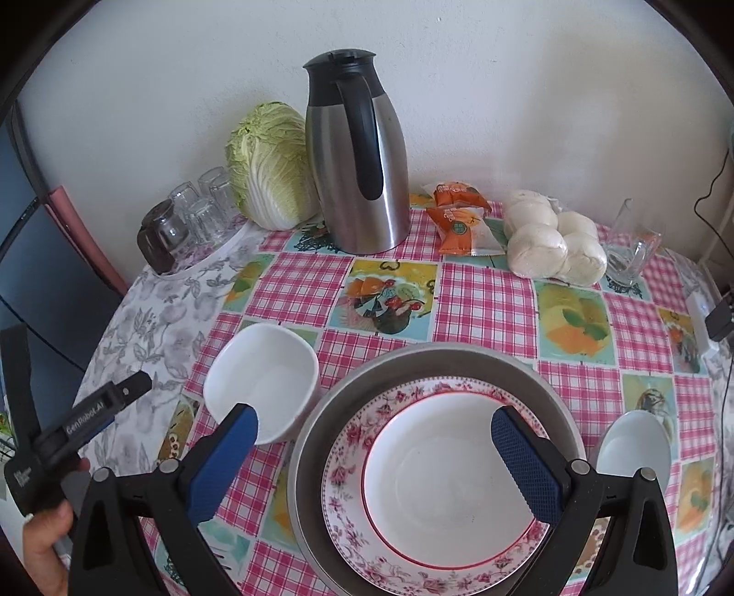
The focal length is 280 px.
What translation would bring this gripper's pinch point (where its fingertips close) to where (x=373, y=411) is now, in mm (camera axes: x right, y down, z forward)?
(0, 34, 89)

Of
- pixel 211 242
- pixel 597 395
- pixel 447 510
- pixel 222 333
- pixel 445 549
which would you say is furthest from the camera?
pixel 211 242

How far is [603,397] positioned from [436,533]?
233 mm

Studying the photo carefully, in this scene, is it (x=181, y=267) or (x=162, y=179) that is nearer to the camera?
(x=181, y=267)

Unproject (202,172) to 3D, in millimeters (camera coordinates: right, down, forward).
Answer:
(-412, -366, 521)

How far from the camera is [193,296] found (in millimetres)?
398

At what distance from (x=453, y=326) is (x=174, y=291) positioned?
0.463 m

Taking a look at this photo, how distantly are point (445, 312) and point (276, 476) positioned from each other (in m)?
0.255

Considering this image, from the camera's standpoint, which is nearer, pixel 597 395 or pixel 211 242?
pixel 597 395

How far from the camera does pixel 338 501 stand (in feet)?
0.595

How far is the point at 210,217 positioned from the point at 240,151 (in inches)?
6.22

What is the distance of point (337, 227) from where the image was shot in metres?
0.367

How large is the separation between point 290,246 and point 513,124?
42.5 centimetres

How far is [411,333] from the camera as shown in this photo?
31.0cm

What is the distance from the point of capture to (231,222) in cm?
45.1

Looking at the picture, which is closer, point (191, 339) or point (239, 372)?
point (239, 372)

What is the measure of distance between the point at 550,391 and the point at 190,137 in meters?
0.779

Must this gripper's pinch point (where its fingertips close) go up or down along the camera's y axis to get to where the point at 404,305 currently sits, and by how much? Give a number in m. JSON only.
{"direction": "up", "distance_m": 0.057}

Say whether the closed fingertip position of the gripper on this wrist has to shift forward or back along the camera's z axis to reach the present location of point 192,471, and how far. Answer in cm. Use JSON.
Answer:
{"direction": "back", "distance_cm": 6.6}

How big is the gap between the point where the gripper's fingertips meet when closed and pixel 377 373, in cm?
10.6

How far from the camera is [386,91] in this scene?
34.0cm

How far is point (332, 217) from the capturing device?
1.167 ft

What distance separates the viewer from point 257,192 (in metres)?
0.351

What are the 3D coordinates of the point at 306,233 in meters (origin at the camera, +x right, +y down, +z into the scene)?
(-0.108, -0.149, 0.440)

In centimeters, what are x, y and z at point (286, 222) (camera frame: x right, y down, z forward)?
(-13.4, -15.9, 40.8)

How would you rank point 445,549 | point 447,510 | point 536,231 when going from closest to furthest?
point 445,549
point 447,510
point 536,231

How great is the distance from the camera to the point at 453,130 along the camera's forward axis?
0.377 metres
